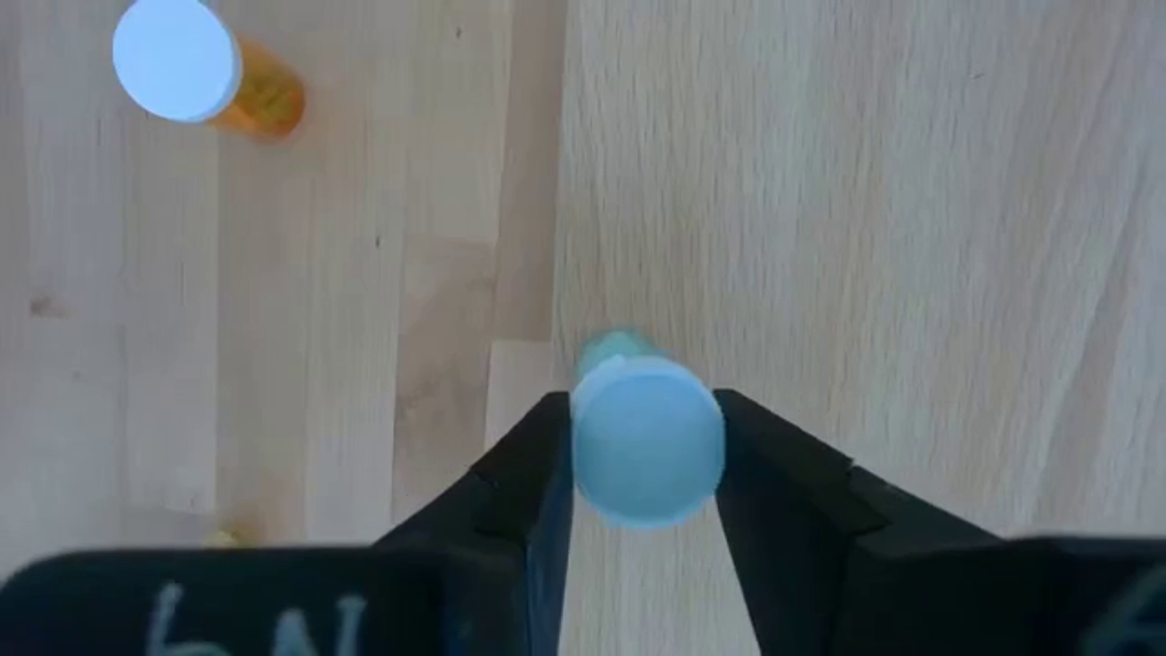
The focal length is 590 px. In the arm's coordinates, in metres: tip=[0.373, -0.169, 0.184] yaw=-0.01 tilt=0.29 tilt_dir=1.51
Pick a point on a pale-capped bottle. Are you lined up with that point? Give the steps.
Pale-capped bottle: at (642, 438)
Where the gripper would land: (636, 427)
Offset right in the image ≈ -0.001 m
Offset up in the image ≈ 0.001 m
Image right, in the arm's axes = (cos(yaw), sin(yaw)) = (cos(-0.01), sin(-0.01)) = (1.000, -0.010)
Image up, in the arm's axes = (-sin(yaw), cos(yaw)) = (0.010, 1.000)
Move = offset right × image right + offset up × image up = -0.001 × (1.000, -0.010) + 0.001 × (0.010, 1.000) = (-0.001, 0.001) m
Target = tip + move = (0.373, -0.169) + (-0.001, 0.001) = (0.372, -0.168) m
Distance to move = √((-0.001)² + 0.001²) = 0.001 m
Lined up (within 0.02 m)? 0.001 < 0.02, so yes
